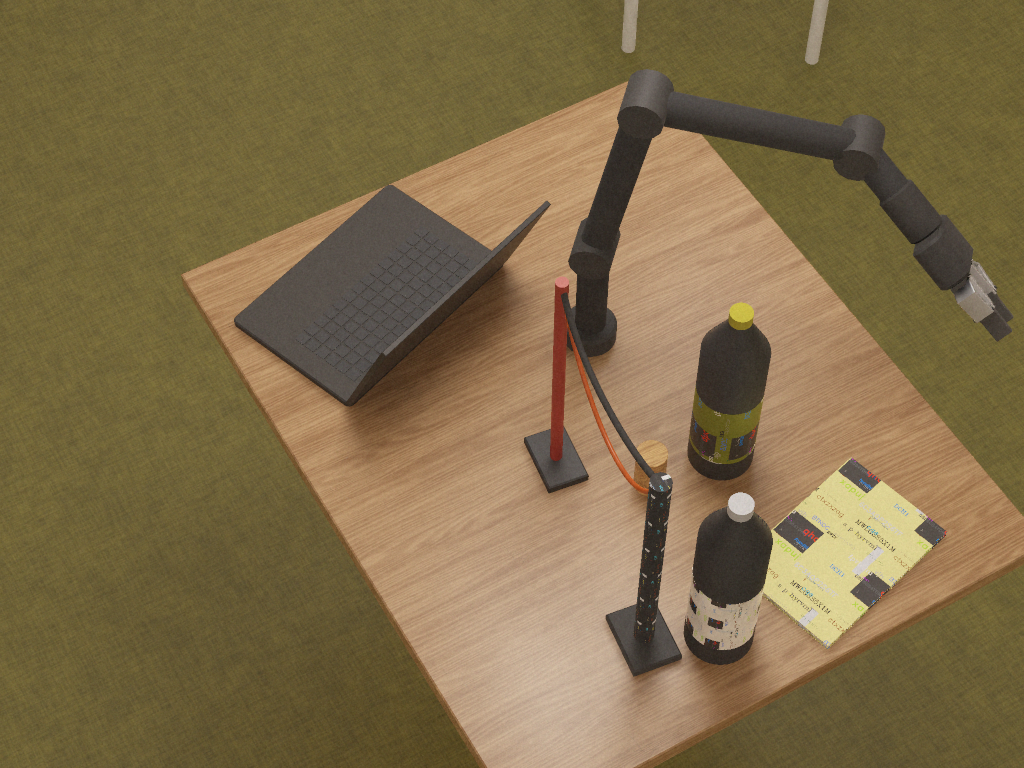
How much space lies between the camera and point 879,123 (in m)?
2.57

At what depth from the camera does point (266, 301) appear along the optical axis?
287.7 centimetres

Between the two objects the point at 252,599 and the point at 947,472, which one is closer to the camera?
the point at 947,472

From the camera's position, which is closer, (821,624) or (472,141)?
(821,624)

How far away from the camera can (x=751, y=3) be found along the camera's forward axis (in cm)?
435.5

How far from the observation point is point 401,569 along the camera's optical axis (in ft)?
8.67

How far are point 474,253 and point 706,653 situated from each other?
27.79 inches

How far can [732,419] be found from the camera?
8.542 feet

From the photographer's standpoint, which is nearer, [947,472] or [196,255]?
[947,472]

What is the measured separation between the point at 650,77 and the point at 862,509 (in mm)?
652

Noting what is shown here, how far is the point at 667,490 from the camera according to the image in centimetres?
227.6

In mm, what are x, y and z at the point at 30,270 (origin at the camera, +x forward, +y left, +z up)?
(3941, 922, 217)

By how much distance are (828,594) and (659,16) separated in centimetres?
201.3

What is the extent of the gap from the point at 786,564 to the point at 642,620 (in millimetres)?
233

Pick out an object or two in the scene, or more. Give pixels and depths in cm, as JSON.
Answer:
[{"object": "book", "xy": [844, 551], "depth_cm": 264.9}]

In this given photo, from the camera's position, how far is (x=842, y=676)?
3.45 m

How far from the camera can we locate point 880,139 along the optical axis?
256.3cm

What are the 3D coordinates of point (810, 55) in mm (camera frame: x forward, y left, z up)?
(4234, -614, 676)
